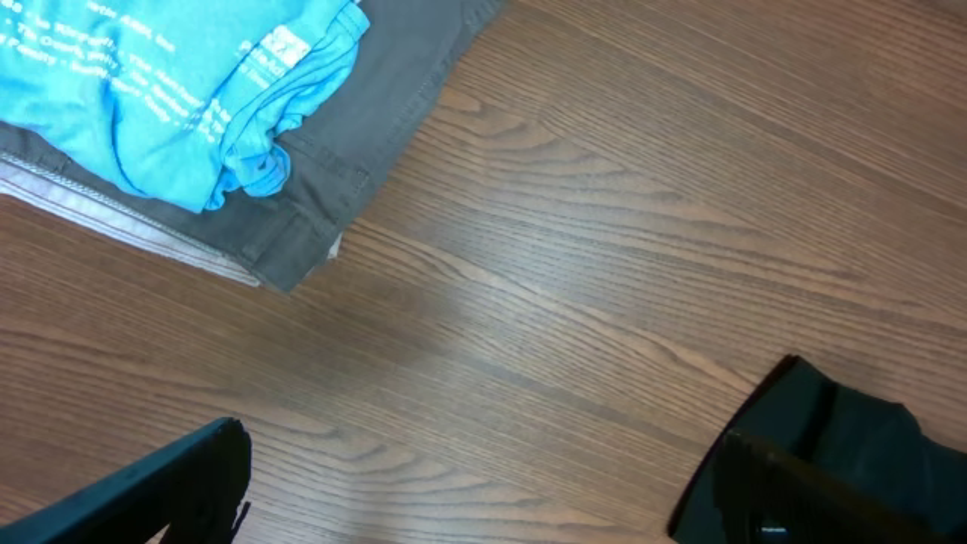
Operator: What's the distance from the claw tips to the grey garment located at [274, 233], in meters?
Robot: 0.251
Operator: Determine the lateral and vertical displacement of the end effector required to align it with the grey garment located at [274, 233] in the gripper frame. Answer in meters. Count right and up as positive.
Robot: -0.130, -0.039
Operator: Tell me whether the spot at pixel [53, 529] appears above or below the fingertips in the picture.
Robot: Below
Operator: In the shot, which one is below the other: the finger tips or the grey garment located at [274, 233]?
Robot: The finger tips
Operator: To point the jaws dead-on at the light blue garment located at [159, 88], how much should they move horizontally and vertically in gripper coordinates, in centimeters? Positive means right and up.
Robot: -18.6, 4.5
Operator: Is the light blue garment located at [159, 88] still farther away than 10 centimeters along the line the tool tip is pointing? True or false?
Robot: True
